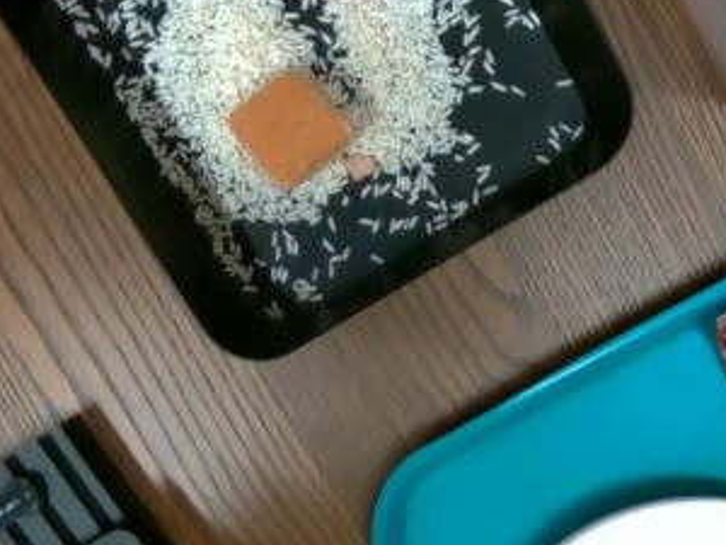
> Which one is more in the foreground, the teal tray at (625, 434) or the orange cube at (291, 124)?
the orange cube
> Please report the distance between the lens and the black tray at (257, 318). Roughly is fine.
35 cm
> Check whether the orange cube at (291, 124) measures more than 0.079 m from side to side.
no
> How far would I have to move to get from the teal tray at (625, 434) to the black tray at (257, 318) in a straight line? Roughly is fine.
17 cm
